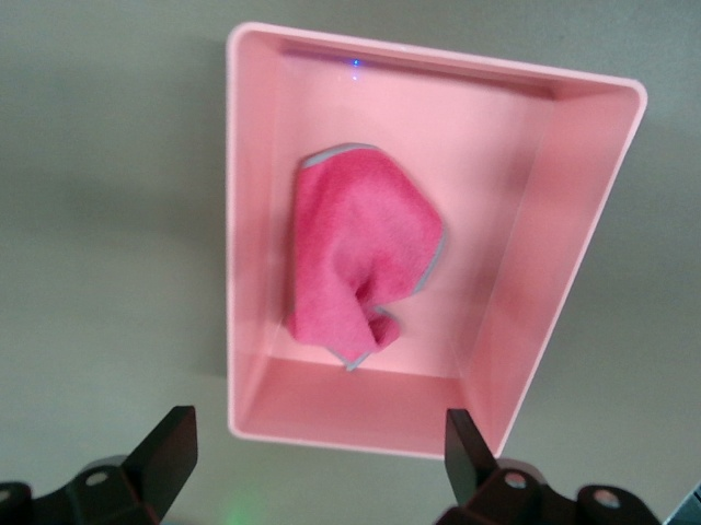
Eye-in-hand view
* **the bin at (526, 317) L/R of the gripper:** Right
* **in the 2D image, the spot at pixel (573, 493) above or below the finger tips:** Below
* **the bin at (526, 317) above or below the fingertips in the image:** Above
